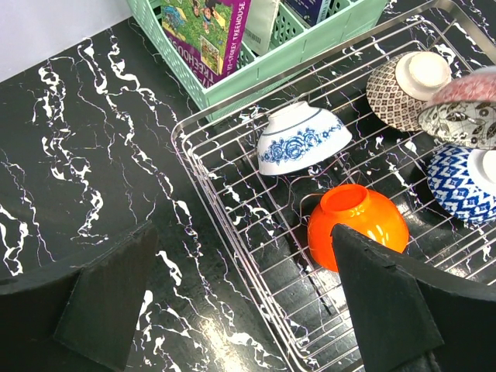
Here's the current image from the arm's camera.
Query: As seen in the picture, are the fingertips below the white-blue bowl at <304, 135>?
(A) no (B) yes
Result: B
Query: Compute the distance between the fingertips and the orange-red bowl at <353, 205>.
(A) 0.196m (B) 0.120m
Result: A
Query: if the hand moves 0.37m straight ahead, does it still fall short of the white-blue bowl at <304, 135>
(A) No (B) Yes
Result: A
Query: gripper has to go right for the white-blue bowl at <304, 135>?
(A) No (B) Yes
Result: B
